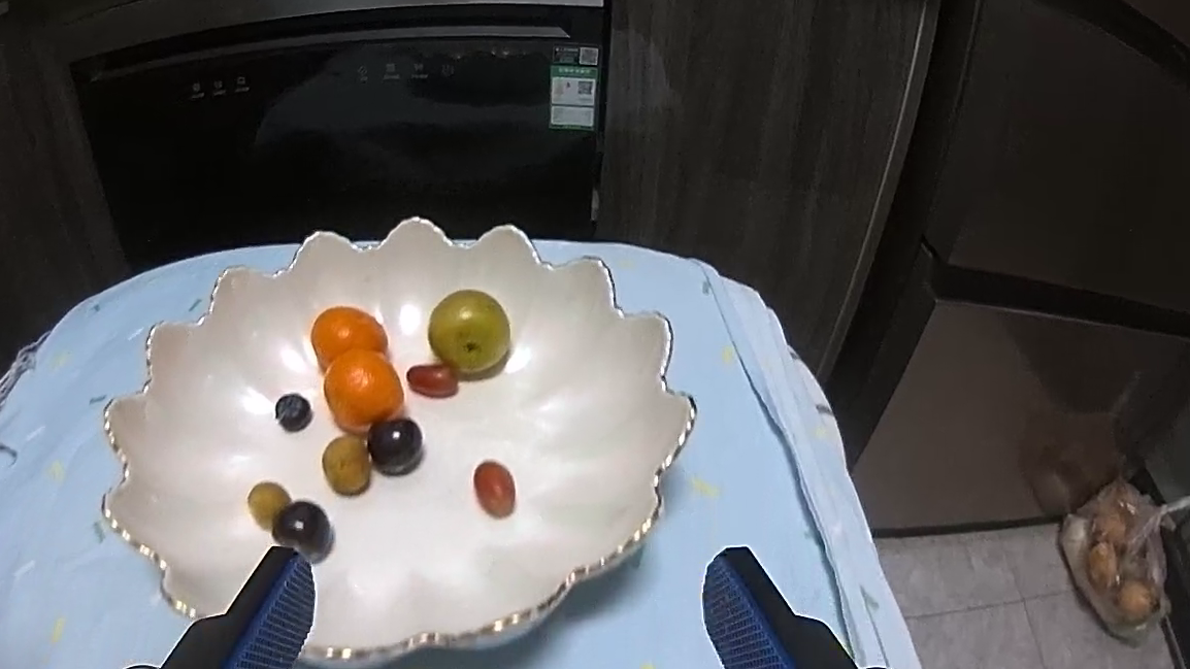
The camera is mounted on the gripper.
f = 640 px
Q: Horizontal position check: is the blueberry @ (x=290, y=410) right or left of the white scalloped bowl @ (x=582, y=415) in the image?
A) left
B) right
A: A
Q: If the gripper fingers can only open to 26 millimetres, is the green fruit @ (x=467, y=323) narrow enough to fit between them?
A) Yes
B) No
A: B
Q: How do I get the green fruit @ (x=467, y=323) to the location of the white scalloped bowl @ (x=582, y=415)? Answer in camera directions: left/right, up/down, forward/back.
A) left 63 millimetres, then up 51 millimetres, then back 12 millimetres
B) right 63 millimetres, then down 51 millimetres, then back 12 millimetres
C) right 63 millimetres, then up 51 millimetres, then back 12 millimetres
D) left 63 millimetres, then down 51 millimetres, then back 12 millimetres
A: B
